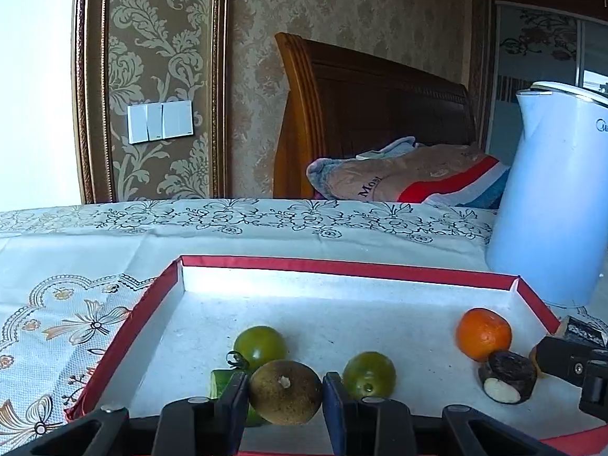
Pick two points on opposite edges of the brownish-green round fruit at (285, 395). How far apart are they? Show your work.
Physical size ≈ 2.5 cm
Edges: (285, 360), (285, 424)
Size in pixels = 424 - 360 = 64 px
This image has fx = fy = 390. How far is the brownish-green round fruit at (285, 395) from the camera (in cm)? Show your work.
Distance from the camera = focal length × physical size / size in pixels = 390 × 2.5 / 64 = 15.2 cm
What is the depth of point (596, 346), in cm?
14.9
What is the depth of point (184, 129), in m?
0.897
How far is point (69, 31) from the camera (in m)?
0.591
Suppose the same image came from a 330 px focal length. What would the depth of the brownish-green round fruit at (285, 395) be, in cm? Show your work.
Distance from the camera = focal length × physical size / size in pixels = 330 × 2.5 / 64 = 12.9 cm
